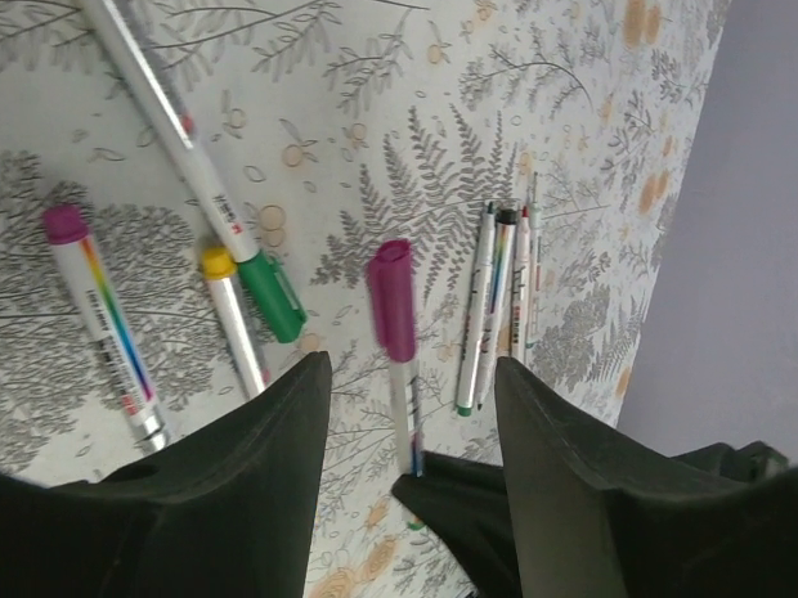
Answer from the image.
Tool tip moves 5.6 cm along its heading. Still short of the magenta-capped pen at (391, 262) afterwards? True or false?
False.

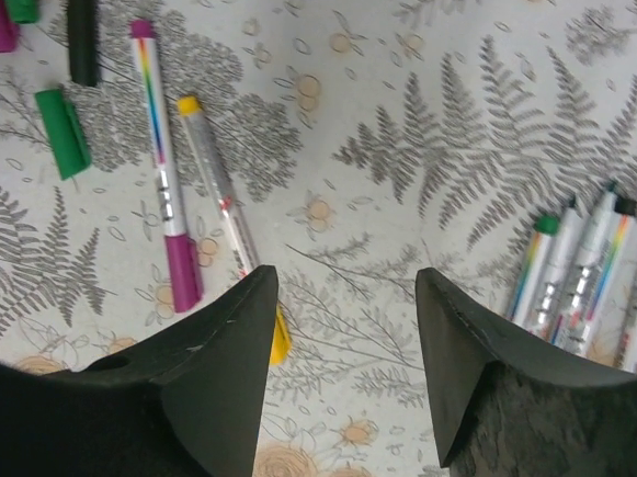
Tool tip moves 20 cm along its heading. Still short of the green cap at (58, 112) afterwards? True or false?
False.

